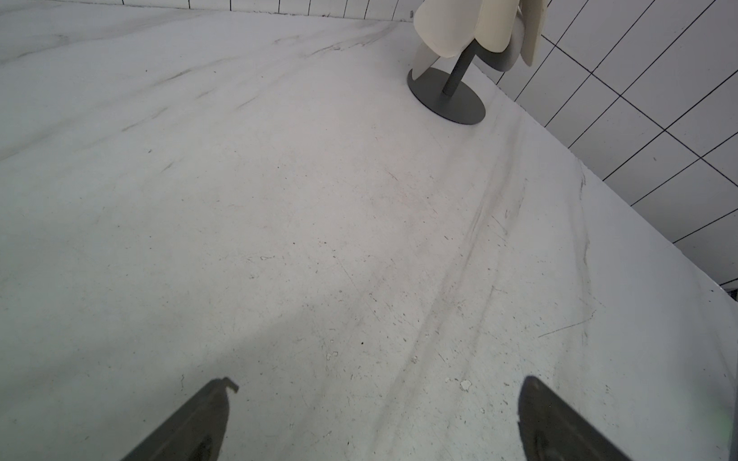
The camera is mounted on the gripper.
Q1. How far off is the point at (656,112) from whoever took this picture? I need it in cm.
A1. Depth: 48.9 cm.

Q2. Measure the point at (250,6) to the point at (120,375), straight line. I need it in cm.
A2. Roughly 49.5 cm.

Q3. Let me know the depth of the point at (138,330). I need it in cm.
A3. 17.9 cm.

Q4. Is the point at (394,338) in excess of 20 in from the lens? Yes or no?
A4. No

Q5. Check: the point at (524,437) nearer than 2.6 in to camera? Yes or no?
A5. No

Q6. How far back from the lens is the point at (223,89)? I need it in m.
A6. That's 0.315 m.

